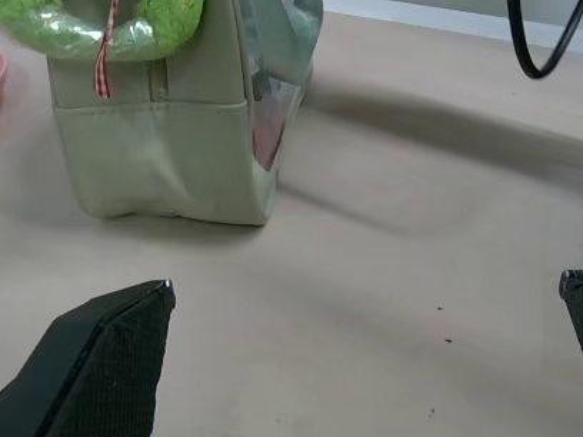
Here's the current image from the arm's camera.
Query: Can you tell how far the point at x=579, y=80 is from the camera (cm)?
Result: 51.6 cm
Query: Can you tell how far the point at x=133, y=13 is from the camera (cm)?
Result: 23.6 cm
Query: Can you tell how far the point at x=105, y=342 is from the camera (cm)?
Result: 7.4 cm
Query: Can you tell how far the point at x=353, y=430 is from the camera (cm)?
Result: 20.1 cm
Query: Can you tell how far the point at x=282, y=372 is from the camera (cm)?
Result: 22.4 cm
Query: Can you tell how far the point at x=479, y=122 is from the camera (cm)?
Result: 42.9 cm
